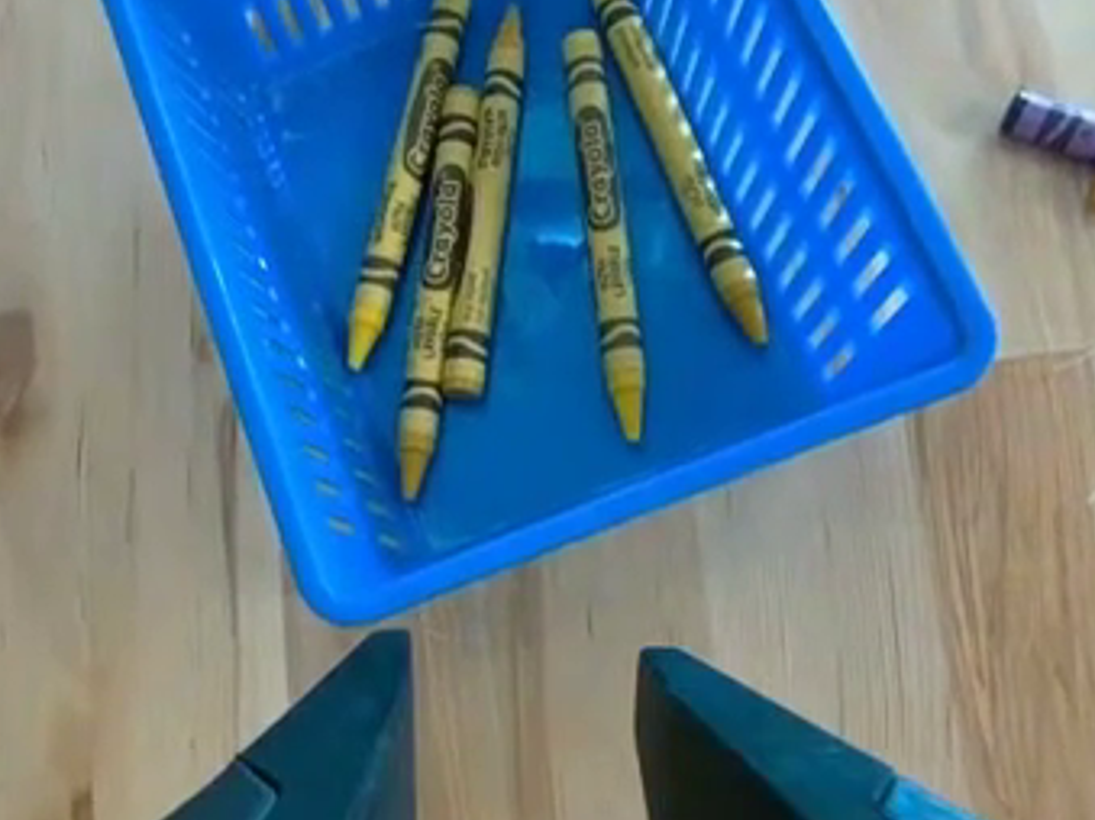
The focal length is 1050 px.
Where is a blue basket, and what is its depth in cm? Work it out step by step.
Location: (870, 330)
Edge pixels: (196, 285), (853, 60)
Apparent span = √((853 − 196)² + (285 − 60)²) = 694 px
Real span ≈ 11.3 cm
Distance from the camera = focal length × real span ÷ apparent span = 1050 × 11.3 ÷ 694 = 17.1 cm
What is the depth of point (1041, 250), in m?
0.214
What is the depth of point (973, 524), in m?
0.206
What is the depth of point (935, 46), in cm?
22.6
